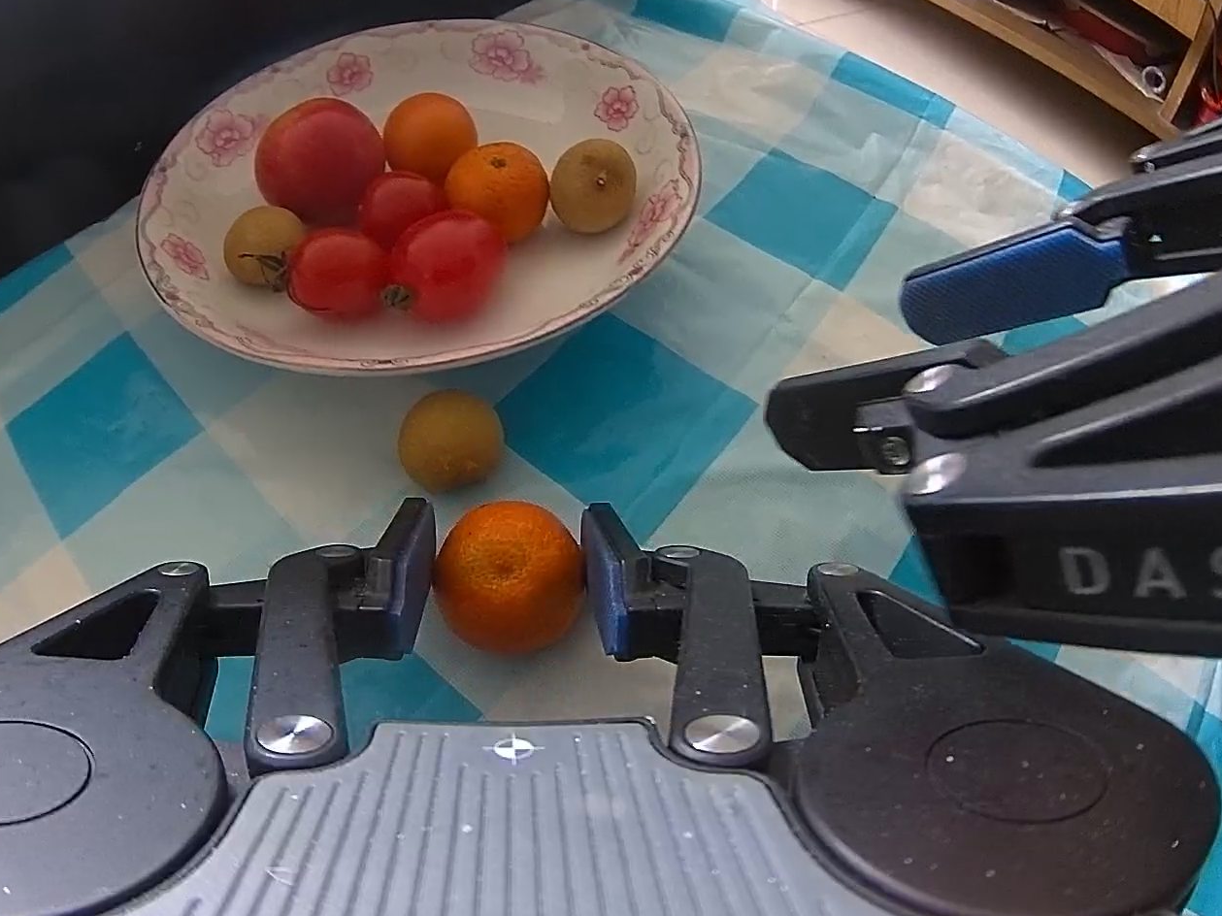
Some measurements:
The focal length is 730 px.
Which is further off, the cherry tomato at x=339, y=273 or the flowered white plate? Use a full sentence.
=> Of the cherry tomato at x=339, y=273 and the flowered white plate, the one with the larger depth is the flowered white plate.
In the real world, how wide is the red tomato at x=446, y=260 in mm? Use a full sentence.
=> The span of the red tomato at x=446, y=260 from edge to edge is 29 mm.
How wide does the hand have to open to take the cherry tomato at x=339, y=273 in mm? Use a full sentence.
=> The width across the cherry tomato at x=339, y=273 works out to 28 mm.
